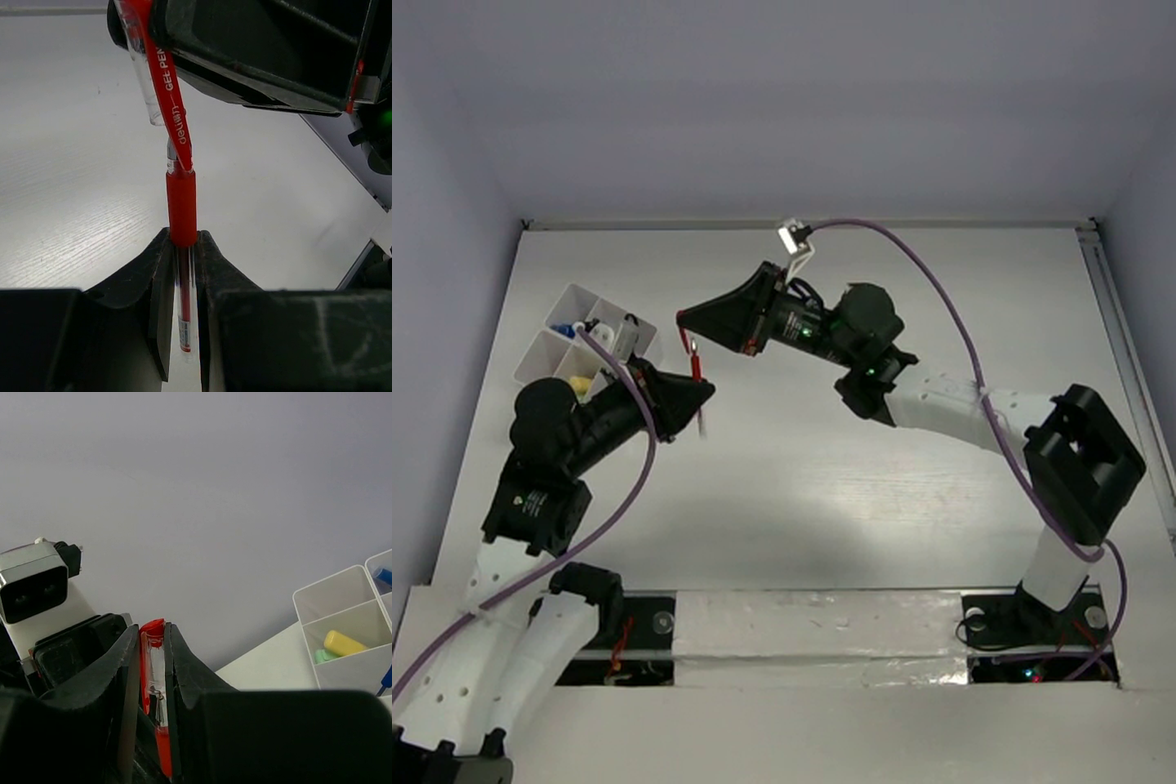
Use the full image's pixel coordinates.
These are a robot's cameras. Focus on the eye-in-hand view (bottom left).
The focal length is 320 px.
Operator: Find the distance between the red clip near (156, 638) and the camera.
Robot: about 14.4 cm
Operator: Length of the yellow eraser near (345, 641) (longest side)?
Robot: about 3.9 cm
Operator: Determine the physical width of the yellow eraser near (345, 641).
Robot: about 2.5 cm
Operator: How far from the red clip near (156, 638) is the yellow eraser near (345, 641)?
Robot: about 31.8 cm
